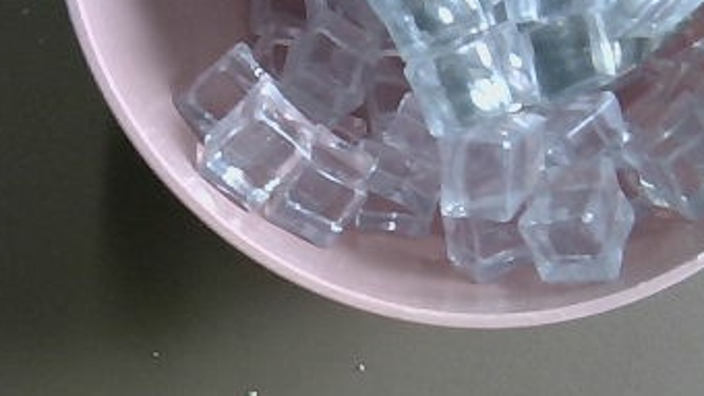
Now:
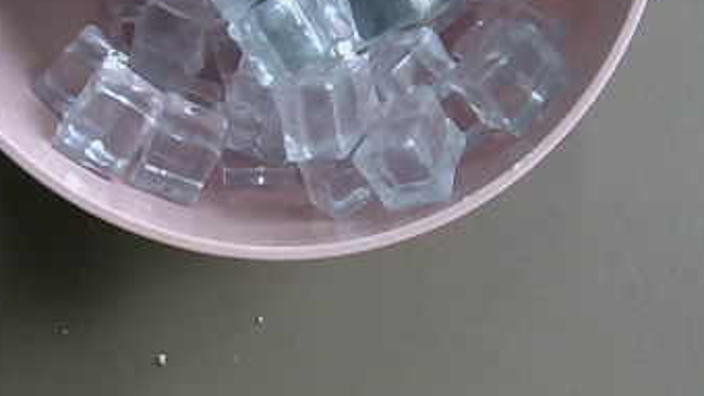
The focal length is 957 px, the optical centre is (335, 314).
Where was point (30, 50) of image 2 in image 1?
[173, 60]
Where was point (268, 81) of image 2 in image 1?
[437, 130]
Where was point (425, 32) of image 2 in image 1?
[607, 97]
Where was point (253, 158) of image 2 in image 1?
[395, 204]
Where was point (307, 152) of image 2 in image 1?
[463, 208]
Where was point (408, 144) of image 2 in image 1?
[587, 217]
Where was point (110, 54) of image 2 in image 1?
[260, 76]
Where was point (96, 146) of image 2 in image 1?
[234, 172]
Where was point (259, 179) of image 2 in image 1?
[391, 224]
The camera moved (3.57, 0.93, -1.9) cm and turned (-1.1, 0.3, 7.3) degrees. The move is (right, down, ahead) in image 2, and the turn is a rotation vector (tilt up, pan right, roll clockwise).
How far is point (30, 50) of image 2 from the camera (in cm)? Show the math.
In image 1: (173, 60)
Lens distortion: small
Corrected for the turn = (173, 60) rotated by (1.1, -0.3, -7.3) degrees = (135, 63)
Disparity in x = 135 - 30 = 105 px
Pixels from centre = 135 - 335 = -200 px
Depth = (focal length · move right - pixels from centre · move ahead) / disparity = (957 · 3.57 - (-200) · (-1.9)) / 105 = (3416.49 - 380) / 105 = 3036.49 / 105 = 28.9 cm
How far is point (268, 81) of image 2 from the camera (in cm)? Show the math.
In image 1: (437, 130)
Lens distortion: small
Corrected for the turn = (437, 130) rotated by (1.1, -0.3, -7.3) degrees = (407, 100)
Disparity in x = 407 - 268 = 139 px
Pixels from centre = 407 - 335 = 72 px
Depth = (focal length · move right - pixels from centre · move ahead) / disparity = (957 · 3.57 - 72 · (-1.9)) / 139 = (3416.49 - (-136.8)) / 139 = 3553.29 / 139 = 25.6 cm
